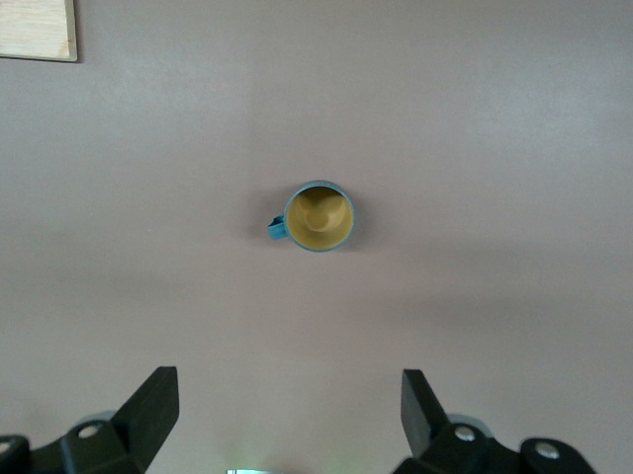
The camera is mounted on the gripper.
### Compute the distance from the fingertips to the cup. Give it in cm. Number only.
38.6

